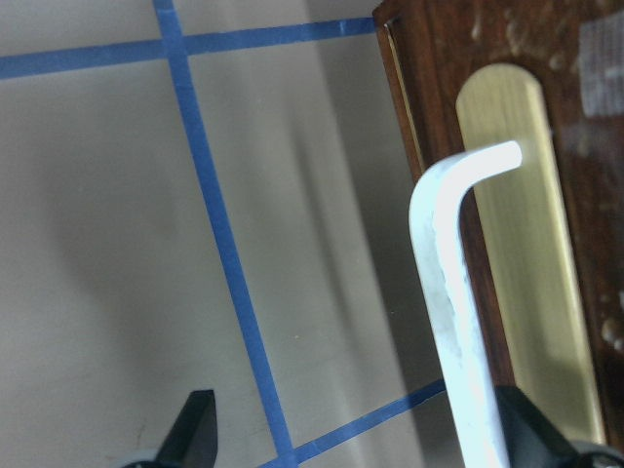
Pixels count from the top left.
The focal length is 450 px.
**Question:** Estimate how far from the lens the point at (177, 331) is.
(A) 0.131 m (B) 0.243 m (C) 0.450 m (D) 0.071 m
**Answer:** (B) 0.243 m

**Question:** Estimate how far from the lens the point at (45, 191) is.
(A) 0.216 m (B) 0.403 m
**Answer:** (A) 0.216 m

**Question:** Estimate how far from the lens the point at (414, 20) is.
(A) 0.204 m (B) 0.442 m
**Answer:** (A) 0.204 m

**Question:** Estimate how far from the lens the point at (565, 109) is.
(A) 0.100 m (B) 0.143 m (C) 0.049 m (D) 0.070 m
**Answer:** (B) 0.143 m

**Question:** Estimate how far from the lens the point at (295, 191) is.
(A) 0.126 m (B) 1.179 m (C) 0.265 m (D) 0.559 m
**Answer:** (C) 0.265 m

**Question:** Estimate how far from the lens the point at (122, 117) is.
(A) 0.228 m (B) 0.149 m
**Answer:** (A) 0.228 m

